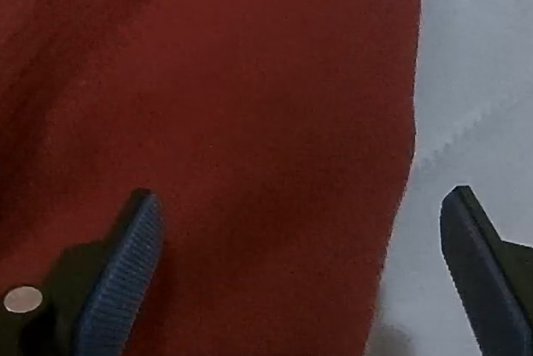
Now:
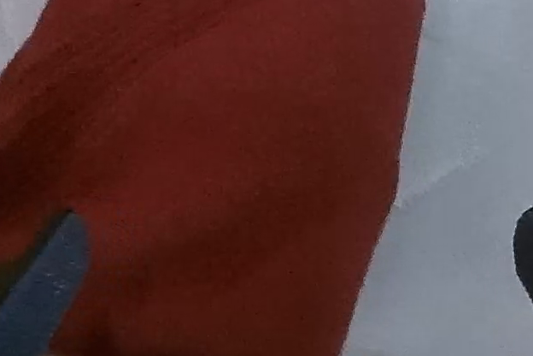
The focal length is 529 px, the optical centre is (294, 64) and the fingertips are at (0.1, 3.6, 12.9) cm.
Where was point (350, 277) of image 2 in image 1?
[369, 259]
